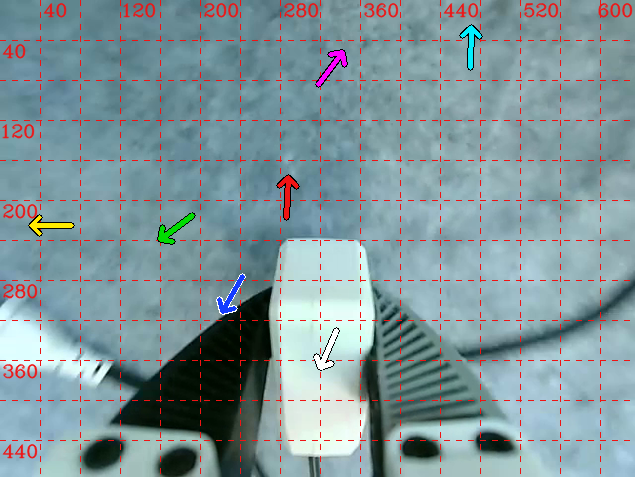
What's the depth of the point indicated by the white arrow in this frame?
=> 11.0 cm
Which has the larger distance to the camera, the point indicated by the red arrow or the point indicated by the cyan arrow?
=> the point indicated by the red arrow
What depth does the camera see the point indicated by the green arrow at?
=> 13.5 cm
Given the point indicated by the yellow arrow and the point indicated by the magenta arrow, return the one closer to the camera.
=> the point indicated by the magenta arrow
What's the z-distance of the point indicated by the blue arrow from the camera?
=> 14.9 cm
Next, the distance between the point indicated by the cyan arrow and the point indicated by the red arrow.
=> 5.7 cm
